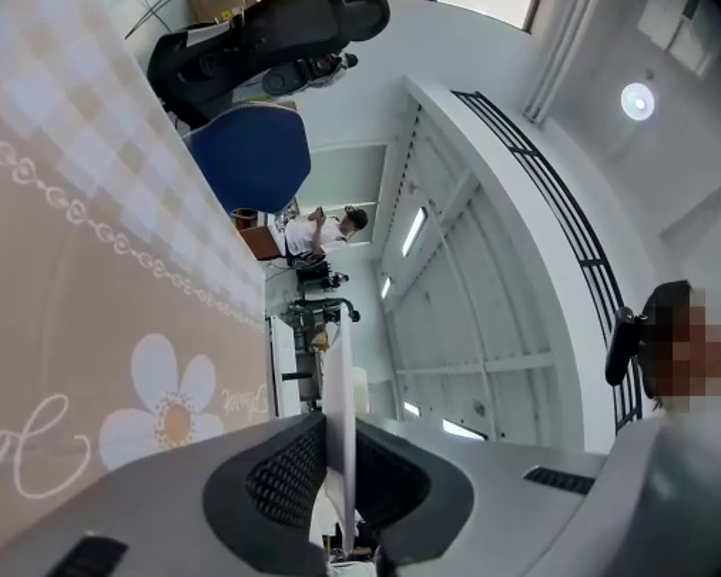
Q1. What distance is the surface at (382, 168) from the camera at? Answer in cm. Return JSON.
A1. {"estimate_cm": 409}

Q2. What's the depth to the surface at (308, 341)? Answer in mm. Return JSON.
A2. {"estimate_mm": 4029}

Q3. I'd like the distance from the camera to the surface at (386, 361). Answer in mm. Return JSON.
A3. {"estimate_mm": 4634}

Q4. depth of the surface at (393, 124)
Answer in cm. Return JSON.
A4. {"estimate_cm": 318}

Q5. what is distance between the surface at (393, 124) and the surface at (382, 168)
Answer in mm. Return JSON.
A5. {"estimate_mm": 974}

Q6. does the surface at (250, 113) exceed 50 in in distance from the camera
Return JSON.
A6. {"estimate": false}

